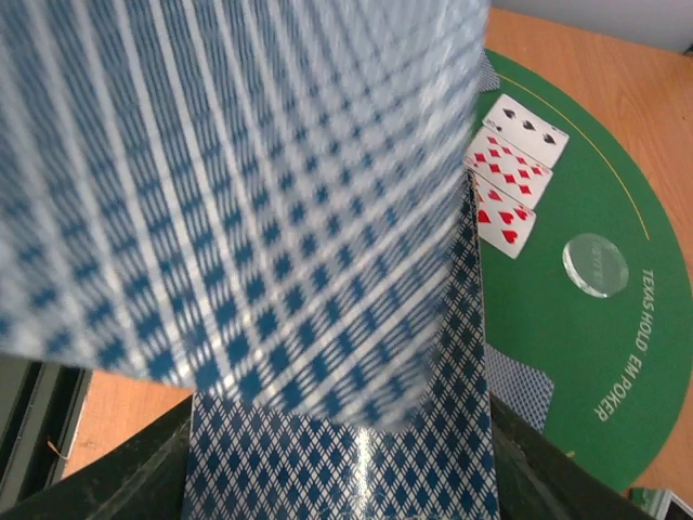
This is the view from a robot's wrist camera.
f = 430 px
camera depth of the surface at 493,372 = 12 in
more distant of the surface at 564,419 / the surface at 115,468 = The surface at 564,419
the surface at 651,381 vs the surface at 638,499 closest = The surface at 638,499
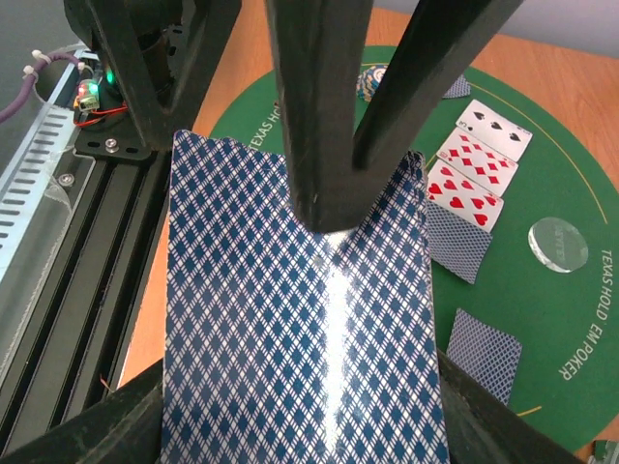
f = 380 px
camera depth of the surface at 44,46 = 16 in
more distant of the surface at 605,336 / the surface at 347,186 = The surface at 605,336
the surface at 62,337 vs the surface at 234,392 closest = The surface at 234,392
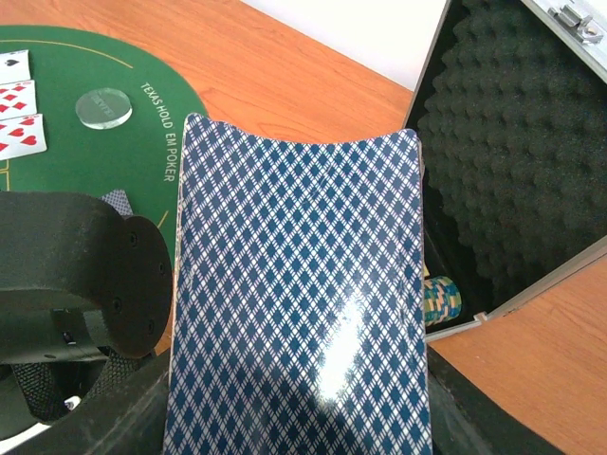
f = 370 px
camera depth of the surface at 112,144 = 16 in
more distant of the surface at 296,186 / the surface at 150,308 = The surface at 150,308
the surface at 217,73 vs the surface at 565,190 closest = The surface at 565,190
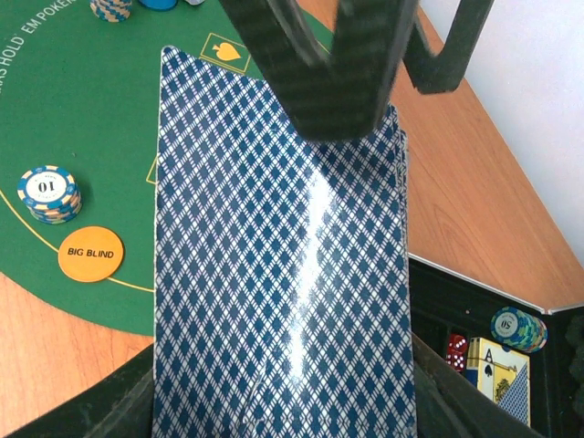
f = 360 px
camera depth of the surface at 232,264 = 3 in
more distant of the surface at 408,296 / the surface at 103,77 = The surface at 103,77
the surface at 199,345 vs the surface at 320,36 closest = The surface at 199,345
